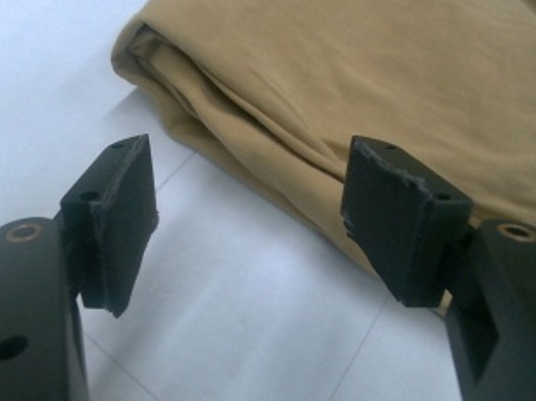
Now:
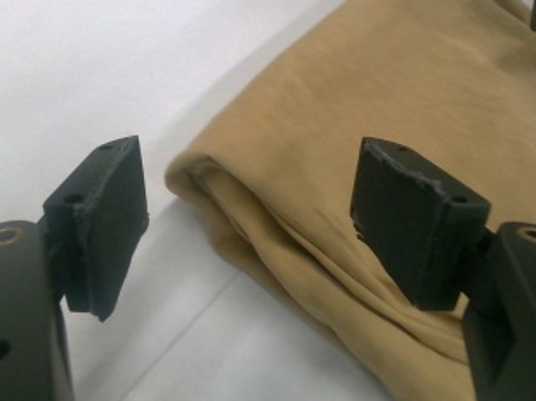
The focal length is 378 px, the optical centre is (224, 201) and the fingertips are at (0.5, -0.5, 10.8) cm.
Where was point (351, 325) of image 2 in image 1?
[301, 187]
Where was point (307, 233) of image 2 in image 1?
[242, 90]
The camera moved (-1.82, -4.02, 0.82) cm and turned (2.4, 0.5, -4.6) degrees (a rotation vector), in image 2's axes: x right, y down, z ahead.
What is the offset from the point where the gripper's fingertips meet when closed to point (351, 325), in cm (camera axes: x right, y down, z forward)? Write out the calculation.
Match in image 1: (301, 187)
Lens distortion: small
With the camera's turn undone = (301, 187) rotated by (-2.4, -0.5, 4.6) degrees = (298, 209)
Parallax in y = 209 - 325 = -116 px
Pixels from centre = 209 - 201 = 8 px
Depth = (focal length · move down - pixels from centre · move ahead) / parallax = (378 · (-4.02) - 8 · 0.82) / (-116) = (-1519.56 - 6.56) / (-116) = -1526.12 / (-116) = 13.2 cm
Right of the camera = (x - centre x) · depth / focal length = (351 - 224) · 13.2 / 378 = 4.4 cm
Down from the camera = (y - centre y) · depth / focal length = (325 - 201) · 13.2 / 378 = 4.3 cm
From the fingertips = (right, down, depth) - fingertips = (4.4, 4.3, 13.2) - (0.5, -0.5, 10.8) = (3.9, 4.8, 2.4) cm
Between the fingers? no
